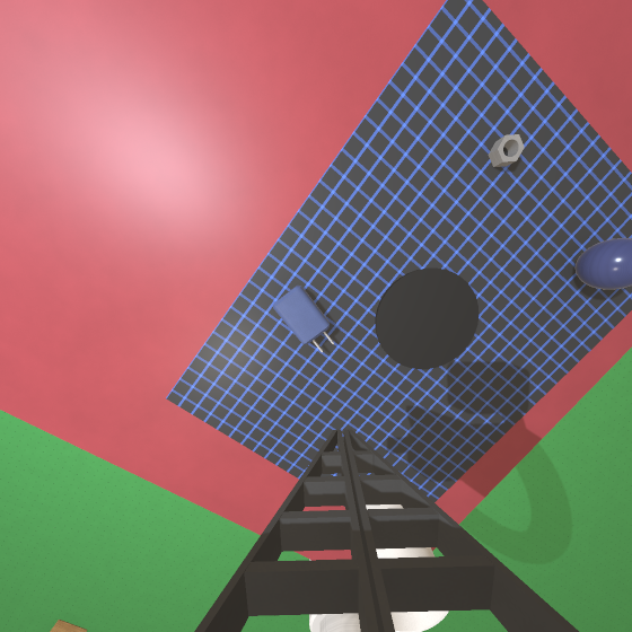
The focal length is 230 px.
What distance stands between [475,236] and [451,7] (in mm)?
170

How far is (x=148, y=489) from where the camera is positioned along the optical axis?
1.260m

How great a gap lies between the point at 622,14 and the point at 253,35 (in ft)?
0.943

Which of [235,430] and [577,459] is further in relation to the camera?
[577,459]

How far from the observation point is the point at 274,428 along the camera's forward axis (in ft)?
0.794

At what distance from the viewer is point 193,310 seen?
21.5 centimetres

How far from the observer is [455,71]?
0.182 meters

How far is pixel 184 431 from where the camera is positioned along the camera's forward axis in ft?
0.790

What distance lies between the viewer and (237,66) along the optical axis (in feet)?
0.583

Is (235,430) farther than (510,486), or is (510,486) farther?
(510,486)

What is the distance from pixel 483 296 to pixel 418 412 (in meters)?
0.134

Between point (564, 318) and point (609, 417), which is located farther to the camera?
point (609, 417)

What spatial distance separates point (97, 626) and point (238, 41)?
112.66 inches

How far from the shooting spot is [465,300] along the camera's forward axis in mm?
216

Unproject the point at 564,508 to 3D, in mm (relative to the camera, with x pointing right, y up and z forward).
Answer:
(1497, -1158, 1379)

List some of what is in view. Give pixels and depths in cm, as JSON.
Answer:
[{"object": "ball", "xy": [606, 264], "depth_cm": 18.6}, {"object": "coaster", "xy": [427, 318], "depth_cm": 21.9}, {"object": "plug", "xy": [303, 316], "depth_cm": 19.8}, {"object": "nut", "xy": [511, 148], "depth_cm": 19.1}]

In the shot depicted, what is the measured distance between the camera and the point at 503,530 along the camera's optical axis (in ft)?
4.595

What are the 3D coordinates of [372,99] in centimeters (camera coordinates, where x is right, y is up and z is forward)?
(4.6, 17.5, 18.5)
